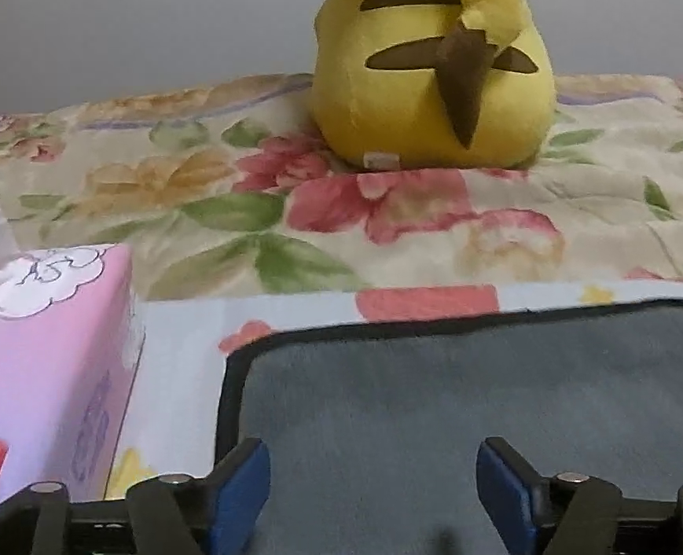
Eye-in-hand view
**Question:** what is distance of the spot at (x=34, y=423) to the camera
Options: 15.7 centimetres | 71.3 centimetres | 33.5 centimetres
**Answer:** 15.7 centimetres

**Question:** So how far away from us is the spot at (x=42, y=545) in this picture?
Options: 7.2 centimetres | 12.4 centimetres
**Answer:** 7.2 centimetres

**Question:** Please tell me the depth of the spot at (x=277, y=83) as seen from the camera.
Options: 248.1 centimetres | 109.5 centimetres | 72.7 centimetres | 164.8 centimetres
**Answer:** 72.7 centimetres

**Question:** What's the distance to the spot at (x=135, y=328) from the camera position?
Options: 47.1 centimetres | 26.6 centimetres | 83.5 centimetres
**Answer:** 26.6 centimetres

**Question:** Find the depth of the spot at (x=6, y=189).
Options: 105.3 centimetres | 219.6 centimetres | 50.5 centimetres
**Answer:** 50.5 centimetres

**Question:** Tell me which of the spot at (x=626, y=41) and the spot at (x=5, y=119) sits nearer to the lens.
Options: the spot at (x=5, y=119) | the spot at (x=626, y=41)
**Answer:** the spot at (x=5, y=119)

